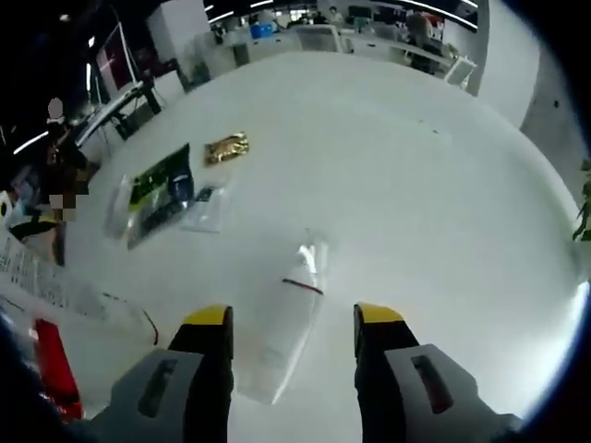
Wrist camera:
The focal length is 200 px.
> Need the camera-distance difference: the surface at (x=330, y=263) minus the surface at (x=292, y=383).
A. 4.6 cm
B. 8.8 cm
A
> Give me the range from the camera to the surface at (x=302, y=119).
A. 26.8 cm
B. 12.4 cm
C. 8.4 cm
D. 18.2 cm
A
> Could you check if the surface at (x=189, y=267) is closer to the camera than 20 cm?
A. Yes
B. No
A
